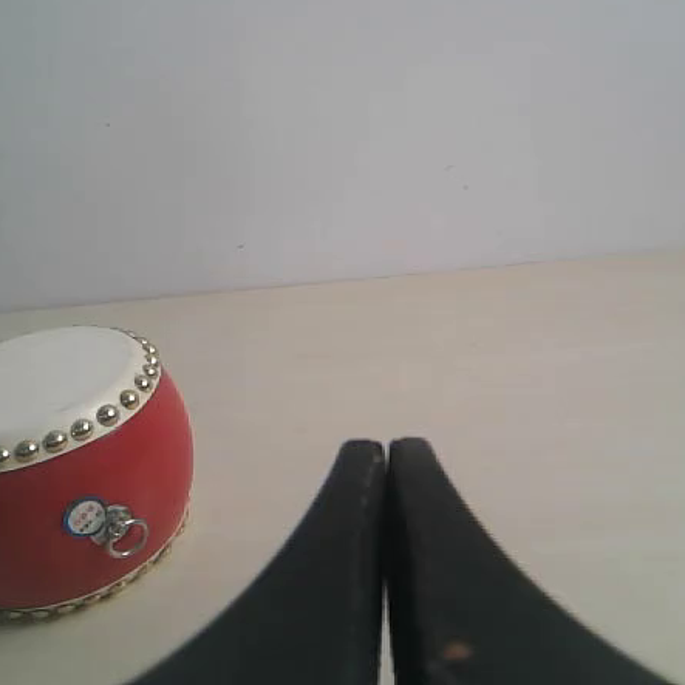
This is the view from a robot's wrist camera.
Along the approach direction, how far must the gripper still advance to reach the drum (millimeters)? Use a full sentence.
=> Only counting the approach direction, the drum is forward of the fingertip plane by 194 millimetres.
Which way to the drum from the tool tip, left or right? Use a full sentence.
=> The lateral correction needed for the drum is to the left.
